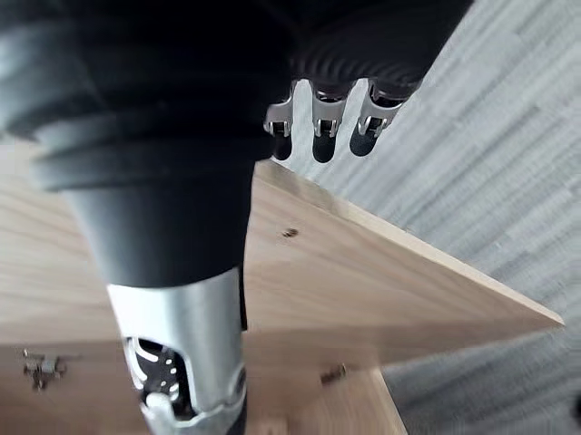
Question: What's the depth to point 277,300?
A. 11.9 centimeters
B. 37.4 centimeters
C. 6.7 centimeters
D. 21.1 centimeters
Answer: D

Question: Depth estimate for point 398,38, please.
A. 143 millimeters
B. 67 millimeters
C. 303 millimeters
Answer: B

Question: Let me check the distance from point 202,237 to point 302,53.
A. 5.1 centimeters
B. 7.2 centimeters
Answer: A

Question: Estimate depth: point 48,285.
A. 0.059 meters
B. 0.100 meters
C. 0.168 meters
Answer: C

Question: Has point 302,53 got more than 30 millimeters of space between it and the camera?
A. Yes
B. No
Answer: A

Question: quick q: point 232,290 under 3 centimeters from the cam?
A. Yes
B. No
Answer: B

